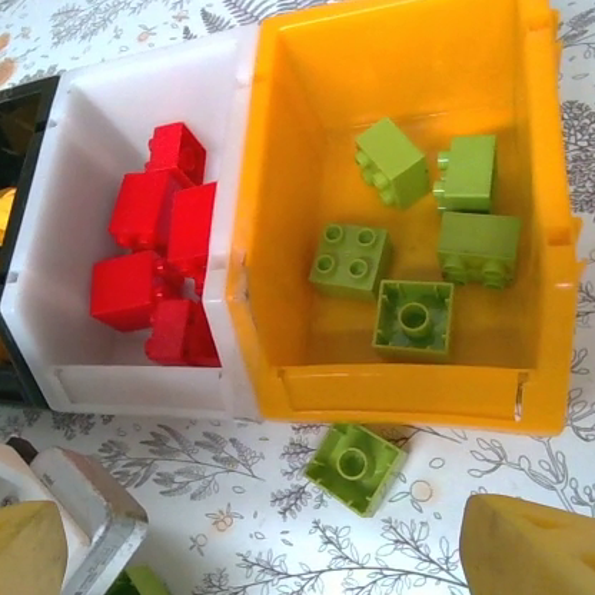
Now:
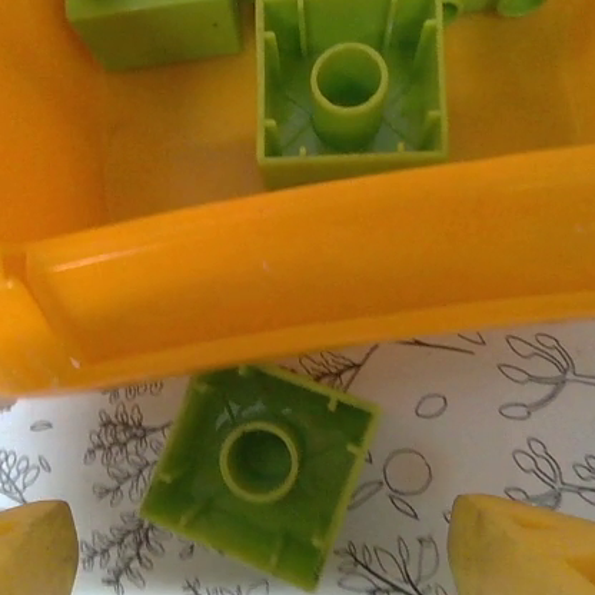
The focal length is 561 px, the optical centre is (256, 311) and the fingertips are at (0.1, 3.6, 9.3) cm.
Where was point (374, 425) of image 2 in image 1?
[401, 459]
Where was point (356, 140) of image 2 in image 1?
[412, 341]
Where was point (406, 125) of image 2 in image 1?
[434, 336]
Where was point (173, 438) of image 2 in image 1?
[321, 448]
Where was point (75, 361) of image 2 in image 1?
[291, 409]
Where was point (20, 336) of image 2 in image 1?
[275, 397]
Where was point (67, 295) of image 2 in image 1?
[295, 386]
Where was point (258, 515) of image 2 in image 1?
[349, 485]
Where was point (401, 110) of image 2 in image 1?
[433, 330]
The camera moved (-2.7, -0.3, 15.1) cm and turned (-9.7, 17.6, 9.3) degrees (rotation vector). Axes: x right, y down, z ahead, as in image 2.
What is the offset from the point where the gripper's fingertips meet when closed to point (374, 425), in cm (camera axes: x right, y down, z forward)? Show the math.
Match in image 1: (401, 459)
Lens distortion: small
Corrected for the turn = (401, 459) rotated by (9.7, -17.6, -9.3) degrees = (237, 347)
Parallax in x = 237 - 374 = -137 px
Pixels from centre = 237 - 256 = -19 px
Depth = (focal length × move right - pixels from centre × move ahead) / parallax = (561 × (-2.7) - (-19) × 15.1) / (-137) = (-1514.7 - (-286.9)) / (-137) = -1227.8 / (-137) = 9.0 cm
Right of the camera = (x - centre x) × depth / focal length = (374 - 256) × 9.0 / 561 = 1.9 cm
Down from the camera = (y - centre y) × depth / focal length = (425 - 311) × 9.0 / 561 = 1.8 cm
From the fingertips = (right, down, depth) - fingertips = (1.9, 1.8, 9.0) - (0.1, 3.6, 9.3) = (1.8, -1.8, -0.3) cm
Between the fingers? maybe
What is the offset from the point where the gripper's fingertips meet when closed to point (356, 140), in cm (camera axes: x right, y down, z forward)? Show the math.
Match in image 1: (412, 341)
Lens distortion: small
Corrected for the turn = (412, 341) rotated by (9.7, -17.6, -9.3) degrees = (232, 235)
Parallax in x = 232 - 356 = -124 px
Pixels from centre = 232 - 256 = -24 px
Depth = (focal length × move right - pixels from centre × move ahead) / parallax = (561 × (-2.7) - (-24) × 15.1) / (-124) = (-1514.7 - (-362.4)) / (-124) = -1152.3 / (-124) = 9.3 cm
Right of the camera = (x - centre x) × depth / focal length = (356 - 256) × 9.3 / 561 = 1.7 cm
Down from the camera = (y - centre y) × depth / focal length = (140 - 311) × 9.3 / 561 = -2.8 cm
From the fingertips = (right, down, depth) - fingertips = (1.7, -2.8, 9.3) - (0.1, 3.6, 9.3) = (1.6, -6.4, 0.0) cm
Between the fingers? no
